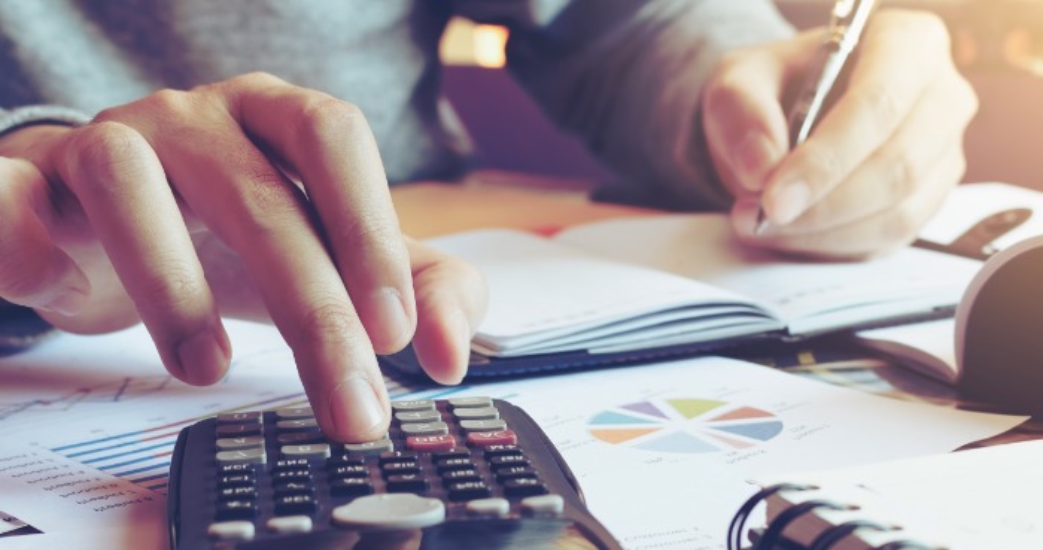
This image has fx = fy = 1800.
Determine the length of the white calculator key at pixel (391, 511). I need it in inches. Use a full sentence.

The maximum extent of the white calculator key at pixel (391, 511) is roughly 0.8 in.

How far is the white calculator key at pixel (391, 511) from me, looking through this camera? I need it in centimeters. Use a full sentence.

The camera is separated from the white calculator key at pixel (391, 511) by 34.5 cm.

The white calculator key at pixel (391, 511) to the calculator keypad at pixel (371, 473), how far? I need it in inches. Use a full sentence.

The white calculator key at pixel (391, 511) and the calculator keypad at pixel (371, 473) are 0.8 in apart.

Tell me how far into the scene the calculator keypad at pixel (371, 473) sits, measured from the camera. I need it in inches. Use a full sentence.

Seen from the camera, the calculator keypad at pixel (371, 473) lies at a depth of 14.3 in.

